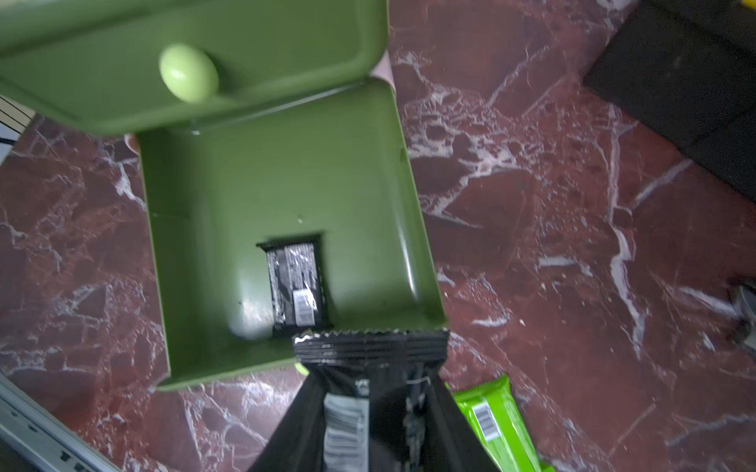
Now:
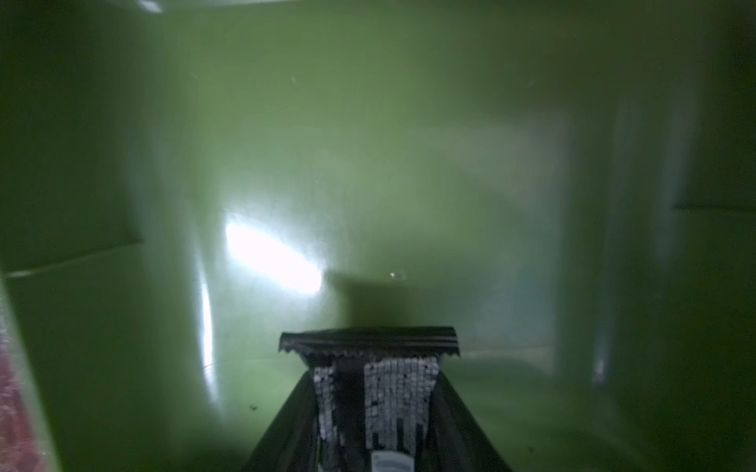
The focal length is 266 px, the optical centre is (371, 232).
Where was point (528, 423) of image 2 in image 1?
[373, 283]
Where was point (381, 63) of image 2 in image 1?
[281, 136]
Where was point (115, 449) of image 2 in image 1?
[178, 300]
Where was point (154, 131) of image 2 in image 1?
[196, 177]
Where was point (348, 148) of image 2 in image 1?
[272, 169]
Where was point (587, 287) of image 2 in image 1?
[384, 209]
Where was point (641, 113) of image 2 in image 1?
[385, 133]
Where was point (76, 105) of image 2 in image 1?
[171, 169]
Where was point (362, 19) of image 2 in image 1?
[272, 122]
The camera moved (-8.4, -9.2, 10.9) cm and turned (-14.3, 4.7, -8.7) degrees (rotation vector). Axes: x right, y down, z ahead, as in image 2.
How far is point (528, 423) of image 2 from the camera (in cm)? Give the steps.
In image 1: (373, 283)
Lens distortion: small, but non-square pixels can throw off triangulation
Depth by eye: about 11.1 cm
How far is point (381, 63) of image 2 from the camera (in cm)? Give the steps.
In image 1: (281, 136)
Lens distortion: small, but non-square pixels can throw off triangulation
Depth by eye: about 9.3 cm
